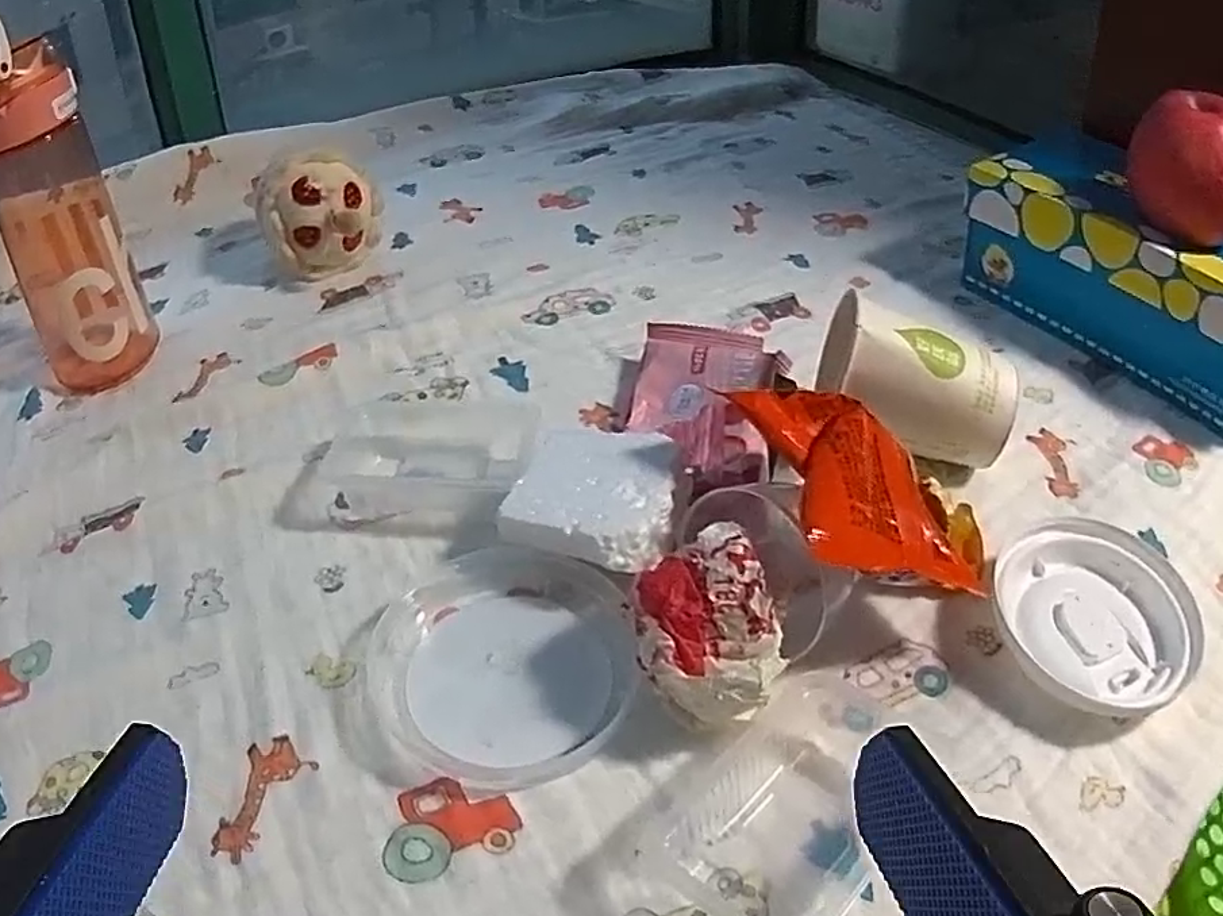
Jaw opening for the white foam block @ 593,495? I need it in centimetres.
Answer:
6.4
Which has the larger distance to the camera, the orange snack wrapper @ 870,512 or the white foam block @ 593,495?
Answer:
white foam block
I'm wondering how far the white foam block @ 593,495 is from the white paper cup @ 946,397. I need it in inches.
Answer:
6.1
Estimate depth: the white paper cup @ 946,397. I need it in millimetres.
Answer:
315
